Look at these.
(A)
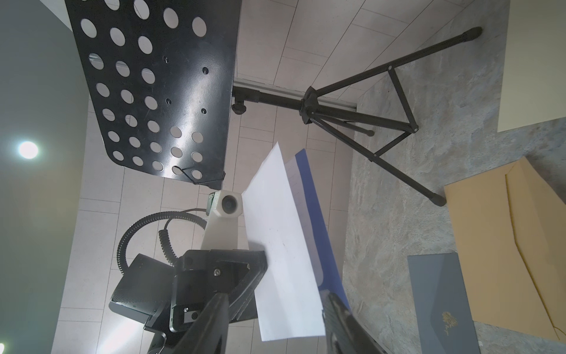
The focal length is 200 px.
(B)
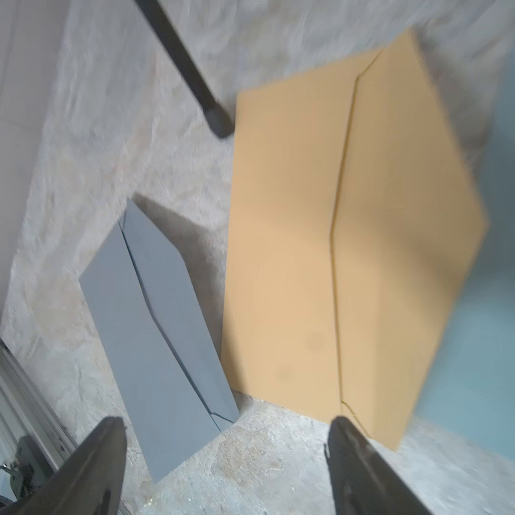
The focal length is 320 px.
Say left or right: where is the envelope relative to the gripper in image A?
right
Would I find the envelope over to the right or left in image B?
right
